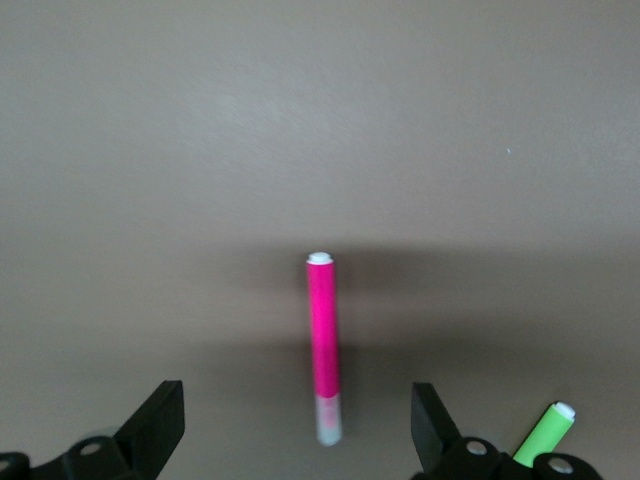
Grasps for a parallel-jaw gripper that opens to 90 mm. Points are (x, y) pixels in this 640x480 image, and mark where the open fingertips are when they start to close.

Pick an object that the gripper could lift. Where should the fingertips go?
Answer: [[521, 413], [564, 441]]

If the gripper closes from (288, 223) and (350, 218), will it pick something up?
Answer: No

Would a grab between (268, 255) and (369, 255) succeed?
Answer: No

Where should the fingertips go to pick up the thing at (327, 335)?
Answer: [[297, 351], [355, 350]]

